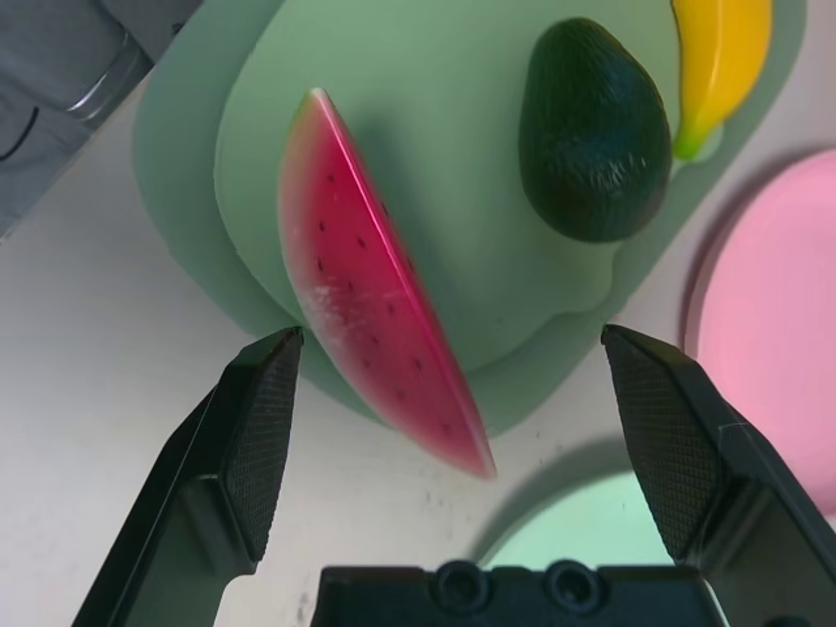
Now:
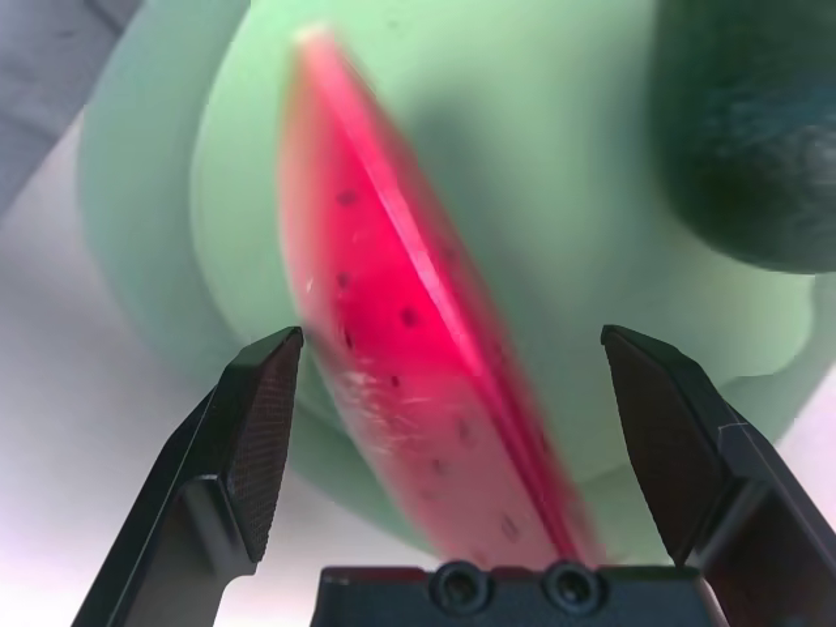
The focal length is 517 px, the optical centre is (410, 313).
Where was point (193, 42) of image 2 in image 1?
[216, 52]
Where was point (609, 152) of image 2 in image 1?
[493, 155]
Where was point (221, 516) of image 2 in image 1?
on the gripper
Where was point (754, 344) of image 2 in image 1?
[575, 287]
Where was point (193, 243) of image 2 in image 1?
[210, 194]
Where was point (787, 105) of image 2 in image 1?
[583, 142]
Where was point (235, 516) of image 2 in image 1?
on the gripper
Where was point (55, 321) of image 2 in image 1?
[104, 243]
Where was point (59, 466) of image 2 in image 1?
[103, 347]
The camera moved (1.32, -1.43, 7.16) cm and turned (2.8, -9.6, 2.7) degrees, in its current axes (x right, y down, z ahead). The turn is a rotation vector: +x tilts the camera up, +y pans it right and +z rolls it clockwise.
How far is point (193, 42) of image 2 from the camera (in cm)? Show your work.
Same point in image 1: (216, 52)
Lens distortion: small
Without the rotation = (216, 52) rotated by (-2.8, 9.6, -2.7) degrees = (302, 101)
Shift in x = 302 - 193 = 109 px
Pixels from centre = 302 - 410 = -108 px
Depth = (focal length * move right - pixels from centre * move ahead) / shift = (517 * 1.32 - (-108) * 7.16) / 109 = (682.44 - (-773.28)) / 109 = 1455.72 / 109 = 13.4 cm
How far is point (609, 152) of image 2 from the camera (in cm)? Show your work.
Same point in image 1: (493, 155)
Lens distortion: small
Without the rotation = (493, 155) rotated by (-2.8, 9.6, -2.7) degrees = (576, 171)
Shift in x = 576 - 609 = -33 px
Pixels from centre = 576 - 410 = 166 px
Depth = (focal length * move right - pixels from centre * move ahead) / shift = (517 * 1.32 - 166 * 7.16) / (-33) = (682.44 - 1188.56) / (-33) = -506.12 / (-33) = 15.3 cm
